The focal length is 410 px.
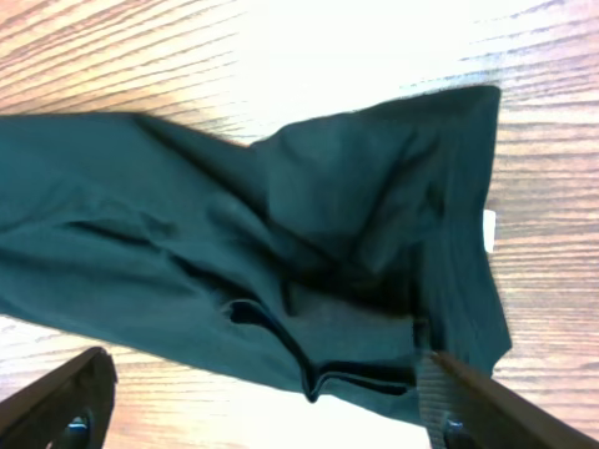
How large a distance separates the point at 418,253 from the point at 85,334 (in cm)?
29.4

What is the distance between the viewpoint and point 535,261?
262 mm

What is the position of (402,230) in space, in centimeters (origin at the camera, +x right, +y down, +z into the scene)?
(6.4, 0.3, 26.2)

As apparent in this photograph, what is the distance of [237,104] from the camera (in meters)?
0.270

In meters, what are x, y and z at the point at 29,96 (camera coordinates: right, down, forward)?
(-0.214, -0.101, 0.301)

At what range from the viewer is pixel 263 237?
0.283 metres

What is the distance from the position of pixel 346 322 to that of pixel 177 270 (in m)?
0.130

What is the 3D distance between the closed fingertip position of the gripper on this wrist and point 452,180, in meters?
0.193

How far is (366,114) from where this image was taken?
25.2 cm

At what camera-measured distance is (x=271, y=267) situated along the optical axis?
28.6 centimetres

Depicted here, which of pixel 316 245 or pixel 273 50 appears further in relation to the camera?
pixel 316 245

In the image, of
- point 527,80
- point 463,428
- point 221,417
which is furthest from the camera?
point 221,417

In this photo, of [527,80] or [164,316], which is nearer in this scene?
[527,80]

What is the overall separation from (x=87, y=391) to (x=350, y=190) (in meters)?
0.207

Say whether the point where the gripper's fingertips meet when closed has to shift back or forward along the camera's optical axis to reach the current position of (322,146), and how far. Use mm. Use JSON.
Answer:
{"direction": "forward", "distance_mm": 163}

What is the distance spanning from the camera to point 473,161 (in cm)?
24.6

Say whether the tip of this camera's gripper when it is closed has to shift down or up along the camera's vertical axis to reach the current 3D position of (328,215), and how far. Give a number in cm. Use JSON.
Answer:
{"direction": "up", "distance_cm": 4.1}

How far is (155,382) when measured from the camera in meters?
0.362

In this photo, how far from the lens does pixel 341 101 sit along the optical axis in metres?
0.256

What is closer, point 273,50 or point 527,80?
point 527,80

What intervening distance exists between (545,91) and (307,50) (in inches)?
5.38

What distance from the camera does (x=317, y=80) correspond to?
0.255m

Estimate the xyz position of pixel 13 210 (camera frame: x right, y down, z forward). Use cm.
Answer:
(-24.4, -1.2, 32.3)

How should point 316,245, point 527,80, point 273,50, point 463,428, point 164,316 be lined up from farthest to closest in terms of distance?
point 164,316, point 316,245, point 273,50, point 527,80, point 463,428

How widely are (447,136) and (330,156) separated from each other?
6.9cm

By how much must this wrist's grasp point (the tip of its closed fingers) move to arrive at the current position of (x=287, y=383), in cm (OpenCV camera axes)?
(-0.2, 9.2, 22.6)

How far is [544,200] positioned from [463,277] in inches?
2.56
